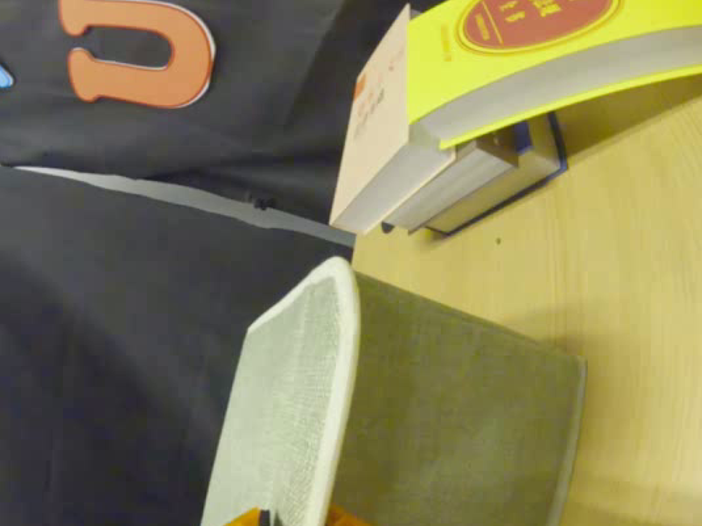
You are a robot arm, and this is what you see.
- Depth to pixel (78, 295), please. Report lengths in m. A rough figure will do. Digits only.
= 0.87
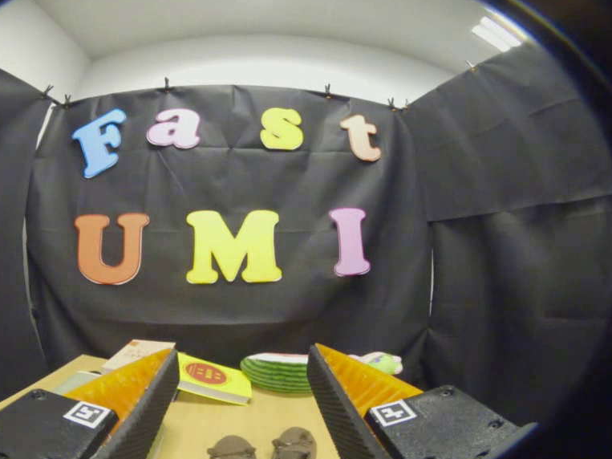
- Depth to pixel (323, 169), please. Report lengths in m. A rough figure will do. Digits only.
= 1.13
